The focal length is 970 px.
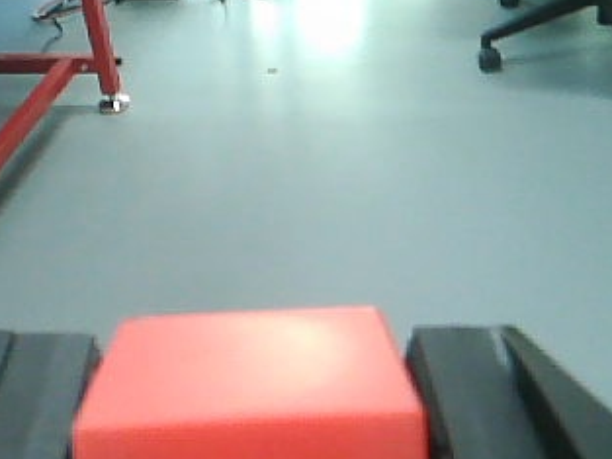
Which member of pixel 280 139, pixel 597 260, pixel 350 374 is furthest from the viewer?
pixel 280 139

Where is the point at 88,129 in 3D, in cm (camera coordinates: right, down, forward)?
(-51.4, -23.6, 225.3)

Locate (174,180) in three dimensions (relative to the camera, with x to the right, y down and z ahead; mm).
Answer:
(-275, -103, 2023)

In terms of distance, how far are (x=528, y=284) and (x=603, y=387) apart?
0.255 metres

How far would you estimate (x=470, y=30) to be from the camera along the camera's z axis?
2.476 metres

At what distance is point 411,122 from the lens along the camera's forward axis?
2125 mm

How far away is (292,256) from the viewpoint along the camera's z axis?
1.777 m

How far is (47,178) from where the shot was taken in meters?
2.083

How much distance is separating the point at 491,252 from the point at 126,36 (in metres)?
1.387

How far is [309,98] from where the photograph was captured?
2.264m

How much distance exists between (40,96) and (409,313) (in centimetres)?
103.0

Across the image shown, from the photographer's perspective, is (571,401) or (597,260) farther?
(597,260)

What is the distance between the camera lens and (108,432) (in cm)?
8.9

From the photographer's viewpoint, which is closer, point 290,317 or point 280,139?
point 290,317

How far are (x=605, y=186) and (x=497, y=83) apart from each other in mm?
462

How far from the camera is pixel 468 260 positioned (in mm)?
1722

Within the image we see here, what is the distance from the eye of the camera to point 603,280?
5.431 feet

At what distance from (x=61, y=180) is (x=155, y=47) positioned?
66.5cm

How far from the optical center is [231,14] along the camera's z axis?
272.4cm

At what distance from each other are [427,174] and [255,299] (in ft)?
1.597

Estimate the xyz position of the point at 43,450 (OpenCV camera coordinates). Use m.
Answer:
(-0.024, 0.020, 0.089)

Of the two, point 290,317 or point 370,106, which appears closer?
point 290,317

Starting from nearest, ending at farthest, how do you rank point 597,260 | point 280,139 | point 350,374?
point 350,374 < point 597,260 < point 280,139
